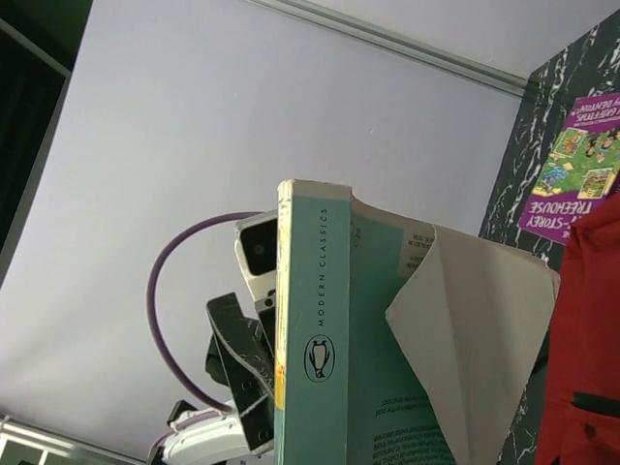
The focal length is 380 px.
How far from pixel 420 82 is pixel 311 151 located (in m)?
0.248

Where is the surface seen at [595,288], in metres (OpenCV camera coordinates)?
(0.240, 0.044, 0.320)

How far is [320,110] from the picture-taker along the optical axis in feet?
2.441

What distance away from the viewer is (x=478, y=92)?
72.9 centimetres

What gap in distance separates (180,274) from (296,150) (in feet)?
1.103

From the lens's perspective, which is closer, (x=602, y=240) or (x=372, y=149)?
(x=602, y=240)

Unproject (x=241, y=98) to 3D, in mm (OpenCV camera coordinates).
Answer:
(-138, -265, 724)

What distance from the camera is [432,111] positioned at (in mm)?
743

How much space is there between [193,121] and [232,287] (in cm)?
33.1

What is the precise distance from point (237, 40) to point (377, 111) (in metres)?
0.295

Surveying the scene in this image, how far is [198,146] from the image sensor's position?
73.5 cm

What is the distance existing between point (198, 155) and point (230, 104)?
117mm

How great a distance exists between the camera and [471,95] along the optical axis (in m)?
0.731

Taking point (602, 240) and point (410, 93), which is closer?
point (602, 240)

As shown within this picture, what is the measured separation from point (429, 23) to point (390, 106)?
0.523 ft

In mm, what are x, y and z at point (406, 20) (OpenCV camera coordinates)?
(171, -399, 695)

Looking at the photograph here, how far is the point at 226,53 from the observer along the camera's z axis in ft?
2.298

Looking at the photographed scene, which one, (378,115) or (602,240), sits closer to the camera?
(602,240)

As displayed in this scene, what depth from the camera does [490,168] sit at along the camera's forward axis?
757 mm

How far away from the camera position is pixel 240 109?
731 millimetres

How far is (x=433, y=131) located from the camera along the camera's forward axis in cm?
75.3
